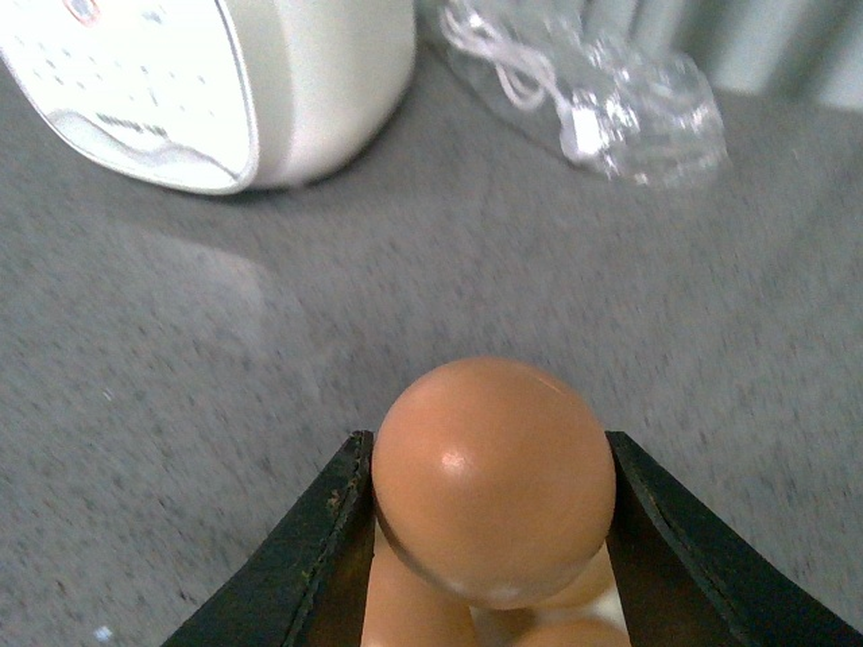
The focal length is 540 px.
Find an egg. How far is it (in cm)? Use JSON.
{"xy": [492, 464], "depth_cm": 8.0}
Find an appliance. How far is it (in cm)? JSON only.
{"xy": [190, 95], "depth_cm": 26.0}
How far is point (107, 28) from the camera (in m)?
0.265
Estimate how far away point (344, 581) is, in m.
0.076
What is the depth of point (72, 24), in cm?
27.4
